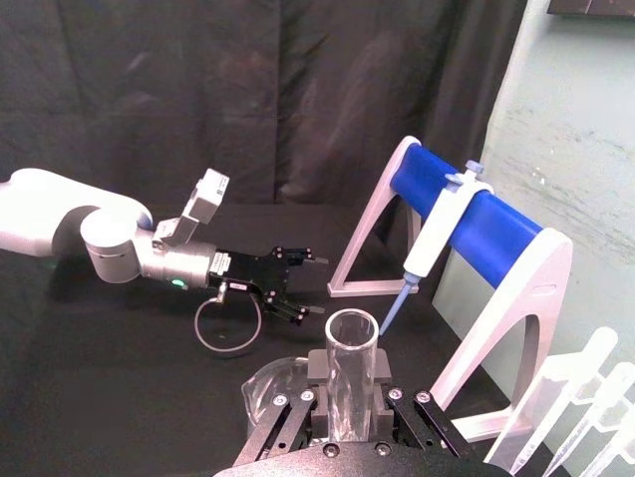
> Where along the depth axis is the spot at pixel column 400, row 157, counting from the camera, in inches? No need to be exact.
about 22 in
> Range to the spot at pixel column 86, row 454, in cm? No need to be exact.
about 39 cm
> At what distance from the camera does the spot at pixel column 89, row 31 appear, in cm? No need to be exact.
about 69 cm
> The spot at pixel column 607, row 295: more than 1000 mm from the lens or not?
no
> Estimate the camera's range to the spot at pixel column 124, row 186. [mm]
about 845 mm
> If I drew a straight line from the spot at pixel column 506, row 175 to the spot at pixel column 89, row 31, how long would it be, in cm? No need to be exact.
about 88 cm
